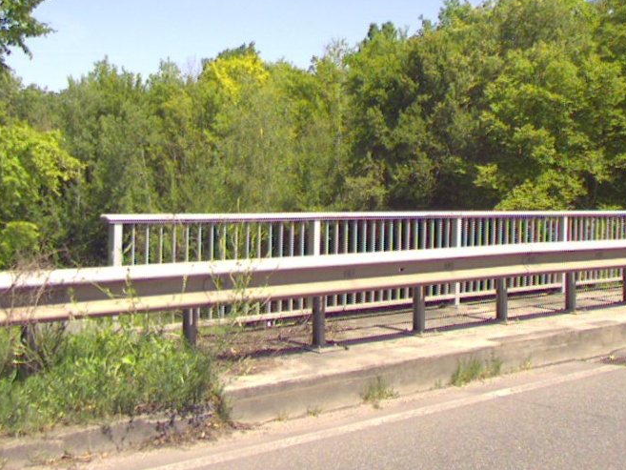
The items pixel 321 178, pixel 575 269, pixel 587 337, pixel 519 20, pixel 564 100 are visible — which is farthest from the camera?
pixel 321 178

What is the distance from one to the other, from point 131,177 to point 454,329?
2356 inches

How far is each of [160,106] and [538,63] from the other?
36.7m

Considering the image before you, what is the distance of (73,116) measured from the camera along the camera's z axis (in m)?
70.0

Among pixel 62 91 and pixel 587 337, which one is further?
pixel 62 91

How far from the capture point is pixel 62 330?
253 inches

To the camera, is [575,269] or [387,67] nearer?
[575,269]

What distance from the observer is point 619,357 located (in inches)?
373

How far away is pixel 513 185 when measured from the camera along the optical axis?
40813mm

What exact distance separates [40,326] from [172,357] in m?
34.7

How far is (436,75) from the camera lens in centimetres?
4643

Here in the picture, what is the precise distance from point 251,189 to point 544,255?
40.6 meters

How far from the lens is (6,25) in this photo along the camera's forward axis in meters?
15.8

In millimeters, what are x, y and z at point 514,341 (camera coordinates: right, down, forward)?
(1695, 874, 8498)

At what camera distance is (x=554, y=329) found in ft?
29.6

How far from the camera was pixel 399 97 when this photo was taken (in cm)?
4911

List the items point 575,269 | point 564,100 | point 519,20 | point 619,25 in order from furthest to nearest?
point 519,20
point 619,25
point 564,100
point 575,269

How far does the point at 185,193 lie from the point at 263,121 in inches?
462

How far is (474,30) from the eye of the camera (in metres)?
48.7

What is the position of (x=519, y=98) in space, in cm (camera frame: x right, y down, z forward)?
(863, -563, 4161)

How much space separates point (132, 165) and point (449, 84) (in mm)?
23424

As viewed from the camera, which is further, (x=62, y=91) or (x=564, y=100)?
(x=62, y=91)

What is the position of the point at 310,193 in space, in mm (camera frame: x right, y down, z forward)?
(-281, -2060, 48625)
